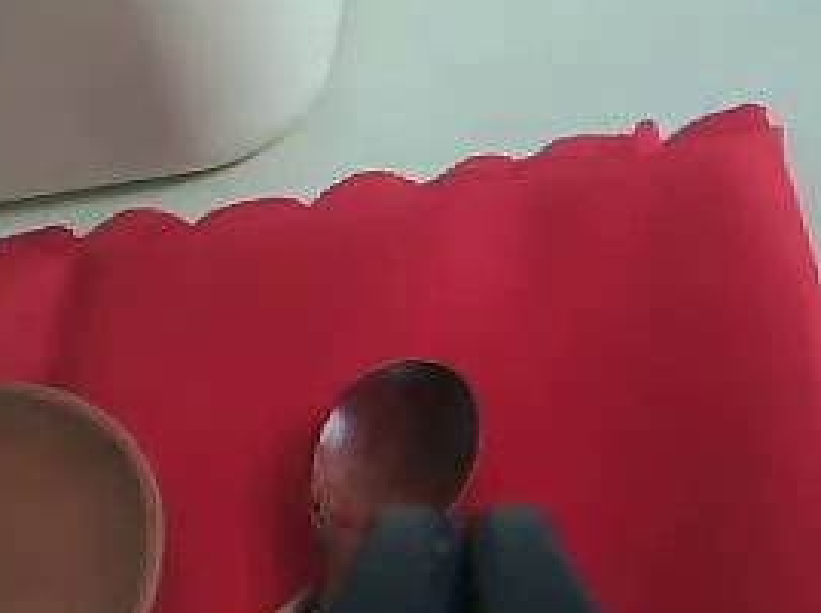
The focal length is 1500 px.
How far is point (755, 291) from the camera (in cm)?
37.4
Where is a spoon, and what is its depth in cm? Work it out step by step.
Position in the image: (398, 443)
Edges: (312, 478), (468, 478)
Apparent span = 468 - 312 = 156 px
True span: about 3.7 cm
Depth = focal length * true span / apparent span = 1500 * 3.7 / 156 = 35.6 cm
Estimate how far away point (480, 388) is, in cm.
37.2
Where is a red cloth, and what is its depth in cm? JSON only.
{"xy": [621, 288], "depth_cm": 38.9}
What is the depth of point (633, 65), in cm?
48.6
